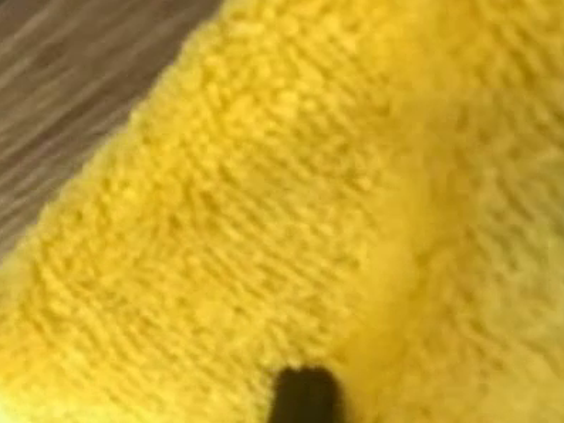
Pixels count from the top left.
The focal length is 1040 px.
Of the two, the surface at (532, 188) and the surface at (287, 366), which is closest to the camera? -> the surface at (532, 188)
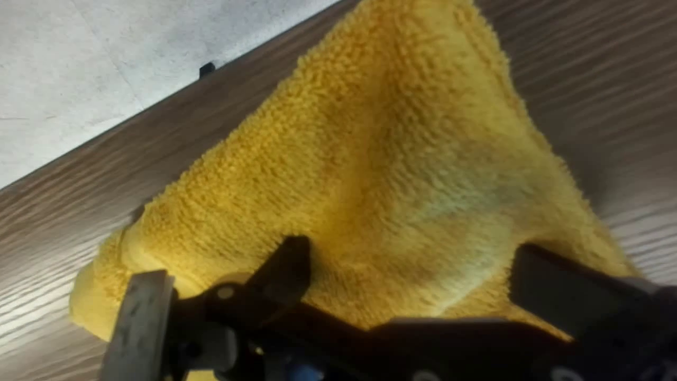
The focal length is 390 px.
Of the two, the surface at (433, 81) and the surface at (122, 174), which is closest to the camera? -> the surface at (433, 81)
